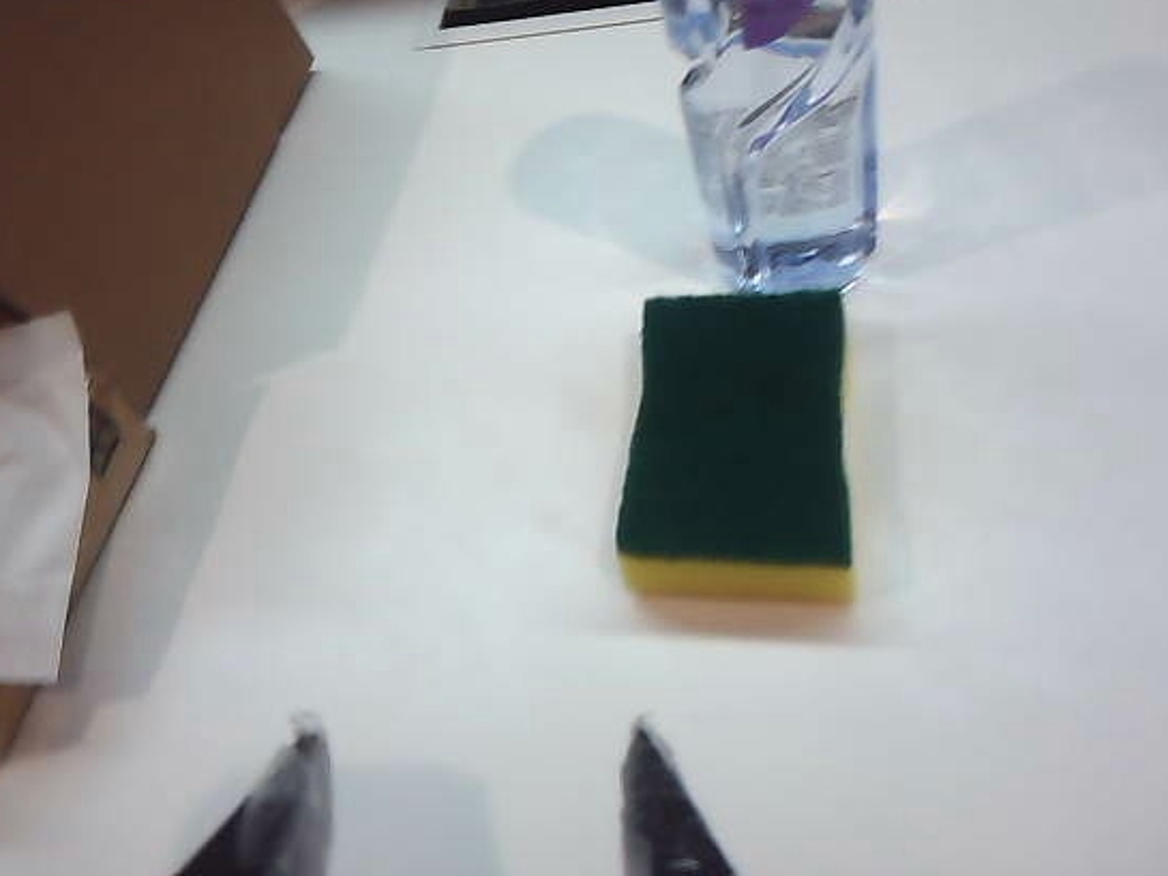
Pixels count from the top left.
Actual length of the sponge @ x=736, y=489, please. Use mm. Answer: 101 millimetres
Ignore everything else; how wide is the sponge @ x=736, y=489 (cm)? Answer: 6.5 centimetres
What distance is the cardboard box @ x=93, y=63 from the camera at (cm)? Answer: 38.5 centimetres
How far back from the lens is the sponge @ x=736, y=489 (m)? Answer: 0.295 metres
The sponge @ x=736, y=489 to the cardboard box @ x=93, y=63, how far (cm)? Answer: 29.8 centimetres
